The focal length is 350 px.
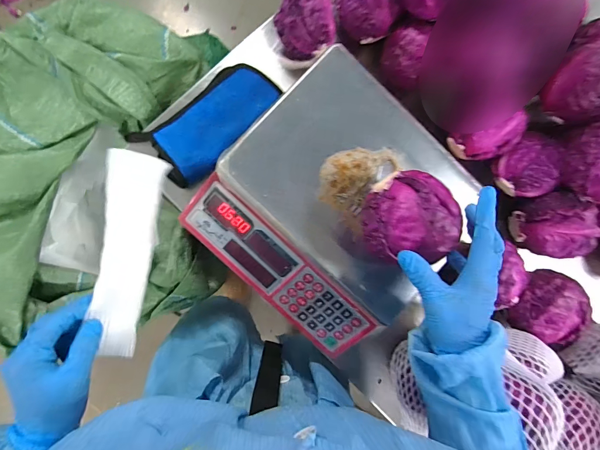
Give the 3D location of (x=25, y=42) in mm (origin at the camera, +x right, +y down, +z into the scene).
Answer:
(-448, -298, 567)

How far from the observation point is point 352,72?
43.7 cm

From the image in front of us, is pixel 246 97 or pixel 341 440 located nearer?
pixel 341 440

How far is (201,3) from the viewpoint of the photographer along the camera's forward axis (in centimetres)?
126.8

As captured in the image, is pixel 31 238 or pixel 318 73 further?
pixel 31 238

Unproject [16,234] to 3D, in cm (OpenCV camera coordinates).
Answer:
(-44.8, 1.4, 55.0)

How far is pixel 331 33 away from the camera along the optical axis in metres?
0.485

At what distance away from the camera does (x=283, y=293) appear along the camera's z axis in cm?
48.6

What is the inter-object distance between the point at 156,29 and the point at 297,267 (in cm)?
45.7

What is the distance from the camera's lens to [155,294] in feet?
1.947

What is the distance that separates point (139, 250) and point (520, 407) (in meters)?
0.470

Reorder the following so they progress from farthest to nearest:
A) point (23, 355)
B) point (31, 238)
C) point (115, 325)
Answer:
point (31, 238) → point (115, 325) → point (23, 355)

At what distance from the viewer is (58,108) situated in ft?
2.027

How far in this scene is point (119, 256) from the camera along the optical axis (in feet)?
1.205

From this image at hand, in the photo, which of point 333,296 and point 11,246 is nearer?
point 333,296

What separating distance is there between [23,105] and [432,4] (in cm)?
68.2

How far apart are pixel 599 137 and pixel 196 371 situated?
0.602 metres

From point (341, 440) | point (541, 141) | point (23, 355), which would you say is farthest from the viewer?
point (541, 141)

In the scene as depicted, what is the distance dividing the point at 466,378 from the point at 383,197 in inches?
7.37

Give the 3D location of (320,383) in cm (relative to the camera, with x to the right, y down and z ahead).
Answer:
(2.7, 21.6, 47.2)

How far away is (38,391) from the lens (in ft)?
1.012

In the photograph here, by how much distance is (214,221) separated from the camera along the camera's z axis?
18.55 inches

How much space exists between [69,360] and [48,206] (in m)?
0.358
